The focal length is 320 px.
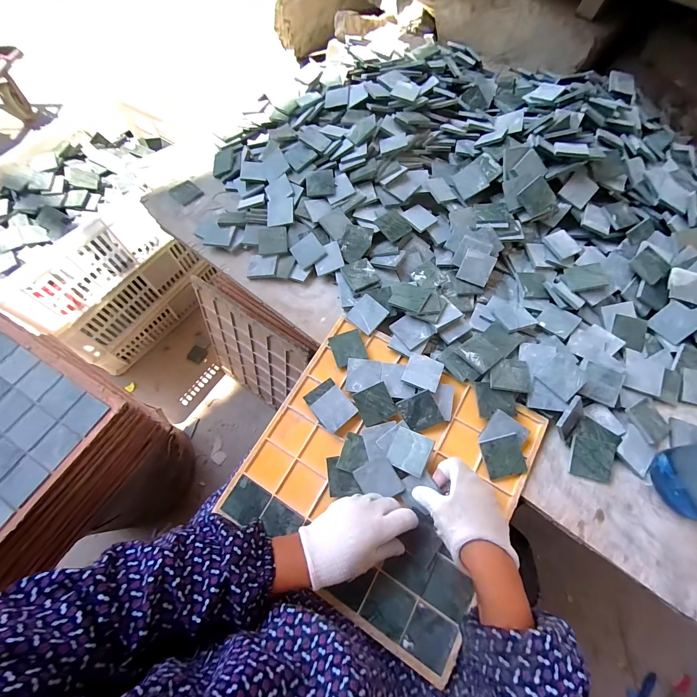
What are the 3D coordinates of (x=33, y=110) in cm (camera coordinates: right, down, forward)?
(-115.6, -87.5, 117.2)

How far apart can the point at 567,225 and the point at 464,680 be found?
0.675 metres

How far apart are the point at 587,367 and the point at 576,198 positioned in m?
0.310

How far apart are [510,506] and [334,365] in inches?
11.56

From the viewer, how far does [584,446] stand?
41.7 centimetres

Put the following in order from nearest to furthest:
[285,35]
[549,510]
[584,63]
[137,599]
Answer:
[137,599] < [549,510] < [584,63] < [285,35]

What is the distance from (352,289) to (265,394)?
1.768 feet

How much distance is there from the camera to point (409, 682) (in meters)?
0.347

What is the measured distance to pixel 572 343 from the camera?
47.0 centimetres

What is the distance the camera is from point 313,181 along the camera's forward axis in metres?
0.569

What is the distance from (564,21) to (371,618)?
1.254 metres

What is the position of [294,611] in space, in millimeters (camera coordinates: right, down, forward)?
(-50, 242, 294)

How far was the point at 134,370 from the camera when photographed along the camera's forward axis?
936 mm

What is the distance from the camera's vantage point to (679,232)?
1.689 ft

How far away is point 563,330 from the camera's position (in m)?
0.478

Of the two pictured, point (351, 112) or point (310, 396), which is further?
point (351, 112)

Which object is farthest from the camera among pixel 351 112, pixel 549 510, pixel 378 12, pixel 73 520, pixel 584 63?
pixel 378 12

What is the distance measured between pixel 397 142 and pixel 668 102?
0.729 metres

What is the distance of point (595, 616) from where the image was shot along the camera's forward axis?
2.530 ft

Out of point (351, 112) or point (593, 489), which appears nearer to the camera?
point (593, 489)

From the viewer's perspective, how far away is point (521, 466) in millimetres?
408

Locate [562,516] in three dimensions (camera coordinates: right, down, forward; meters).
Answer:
(0.263, 0.207, 0.393)

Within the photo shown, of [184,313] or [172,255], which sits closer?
[172,255]
